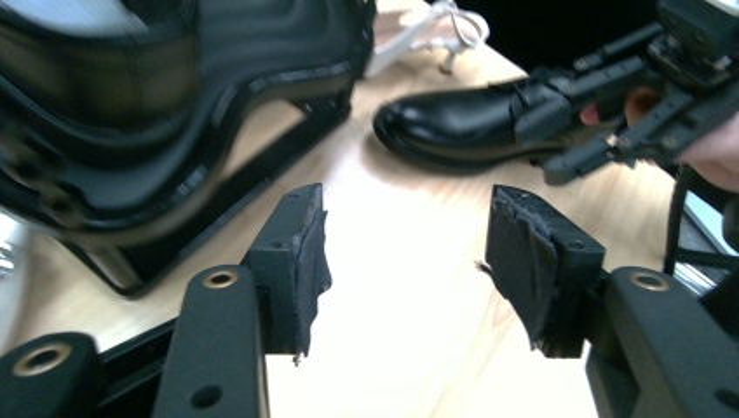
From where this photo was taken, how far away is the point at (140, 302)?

about 10.5 inches

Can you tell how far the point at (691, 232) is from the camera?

about 59.6 inches

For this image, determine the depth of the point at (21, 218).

about 6.8 inches

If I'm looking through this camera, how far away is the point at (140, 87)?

about 6.8 inches

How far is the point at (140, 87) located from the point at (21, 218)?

about 3.2 inches

